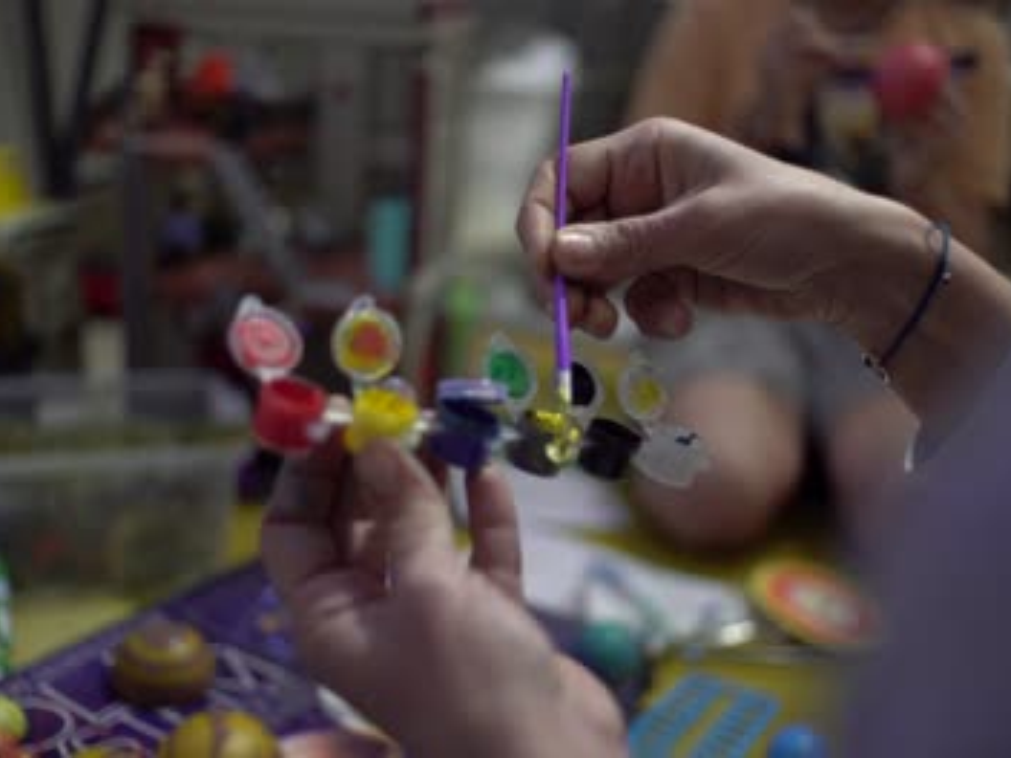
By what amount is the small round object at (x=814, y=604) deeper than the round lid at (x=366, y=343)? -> 0.255m
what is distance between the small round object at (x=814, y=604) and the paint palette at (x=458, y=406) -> 0.341m
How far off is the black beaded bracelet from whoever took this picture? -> 0.559m
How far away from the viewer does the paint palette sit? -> 0.517m
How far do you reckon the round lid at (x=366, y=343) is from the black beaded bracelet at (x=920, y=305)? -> 0.186m
